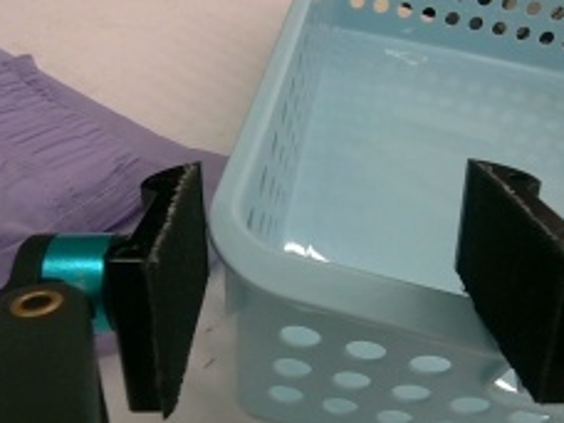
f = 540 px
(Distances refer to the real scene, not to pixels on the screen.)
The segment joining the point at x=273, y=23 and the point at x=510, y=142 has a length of 167 millimetres.
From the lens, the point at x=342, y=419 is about 148 millimetres away.
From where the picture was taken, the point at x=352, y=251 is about 213 millimetres away.
